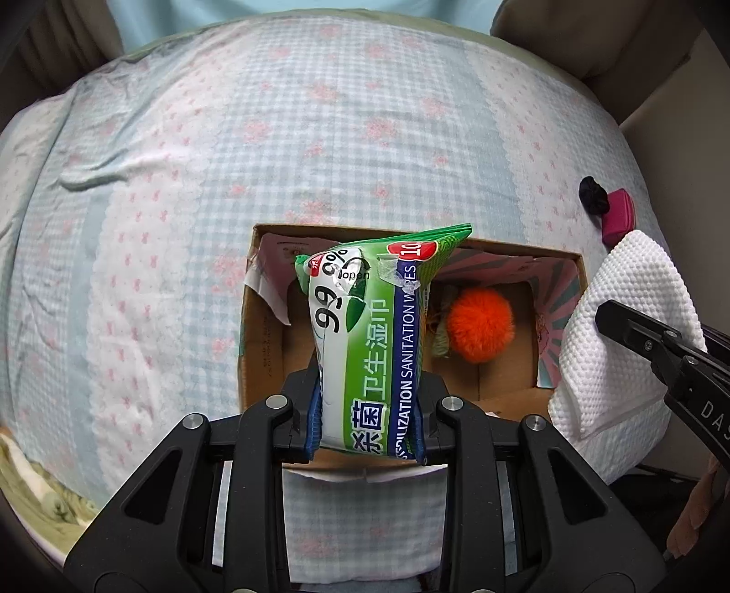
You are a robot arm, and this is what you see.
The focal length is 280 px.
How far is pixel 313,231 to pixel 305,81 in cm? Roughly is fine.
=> Looks like 32 centimetres.
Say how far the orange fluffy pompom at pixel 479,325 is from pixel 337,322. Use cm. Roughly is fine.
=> It comes to 19 centimetres.
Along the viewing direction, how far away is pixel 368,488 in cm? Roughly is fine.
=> Maybe 24 centimetres.
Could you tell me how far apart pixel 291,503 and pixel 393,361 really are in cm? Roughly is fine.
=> Close to 28 centimetres.
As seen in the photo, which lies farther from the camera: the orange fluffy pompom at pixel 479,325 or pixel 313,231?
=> That's the orange fluffy pompom at pixel 479,325.
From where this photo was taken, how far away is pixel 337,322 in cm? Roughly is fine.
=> It's about 9 centimetres away.
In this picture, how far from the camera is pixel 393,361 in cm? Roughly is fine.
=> 8 centimetres.
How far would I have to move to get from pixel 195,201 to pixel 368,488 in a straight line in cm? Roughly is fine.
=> They're about 39 centimetres apart.
